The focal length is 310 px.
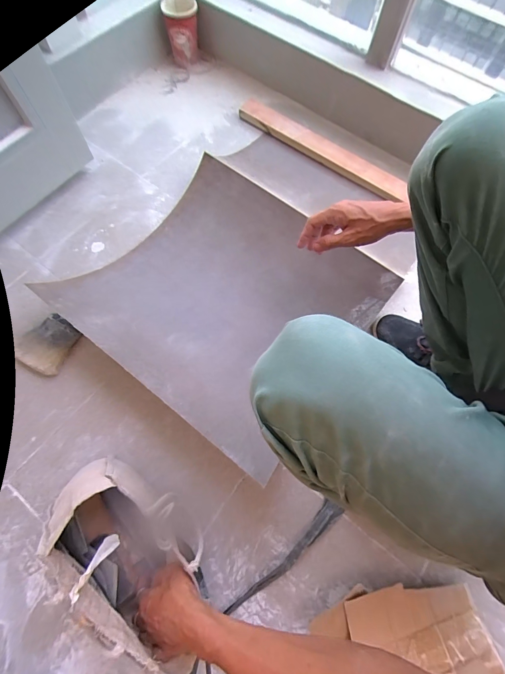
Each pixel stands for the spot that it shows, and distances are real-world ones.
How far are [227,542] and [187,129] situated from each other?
912mm

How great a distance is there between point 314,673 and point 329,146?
2.941 ft

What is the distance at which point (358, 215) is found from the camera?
0.43 meters

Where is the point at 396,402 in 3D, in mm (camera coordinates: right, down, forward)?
(98, 44, 212)

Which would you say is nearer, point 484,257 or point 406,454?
point 406,454

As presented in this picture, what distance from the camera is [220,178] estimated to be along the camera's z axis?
2.167 feet

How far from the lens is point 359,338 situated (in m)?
0.23

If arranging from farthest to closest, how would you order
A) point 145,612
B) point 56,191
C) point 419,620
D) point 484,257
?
1. point 56,191
2. point 419,620
3. point 145,612
4. point 484,257

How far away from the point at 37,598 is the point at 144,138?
37.14 inches

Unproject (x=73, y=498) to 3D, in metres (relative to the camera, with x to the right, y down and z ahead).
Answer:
(-0.208, 0.188, 0.364)

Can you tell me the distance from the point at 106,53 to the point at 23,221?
49.1 cm

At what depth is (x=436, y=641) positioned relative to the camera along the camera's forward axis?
1.435 ft

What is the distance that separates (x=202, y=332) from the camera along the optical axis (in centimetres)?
59.3

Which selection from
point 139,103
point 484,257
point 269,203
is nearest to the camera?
point 484,257

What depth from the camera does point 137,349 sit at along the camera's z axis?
507 millimetres

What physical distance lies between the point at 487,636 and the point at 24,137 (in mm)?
1157

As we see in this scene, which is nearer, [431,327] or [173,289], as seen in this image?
[431,327]

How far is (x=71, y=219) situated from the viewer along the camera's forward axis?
2.305ft

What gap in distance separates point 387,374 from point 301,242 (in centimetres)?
33.3

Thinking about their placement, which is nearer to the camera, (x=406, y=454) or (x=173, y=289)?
(x=406, y=454)

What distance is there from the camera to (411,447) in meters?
0.21

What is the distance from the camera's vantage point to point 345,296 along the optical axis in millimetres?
603

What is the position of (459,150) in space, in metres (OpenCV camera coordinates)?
(0.164, -0.147, 0.247)
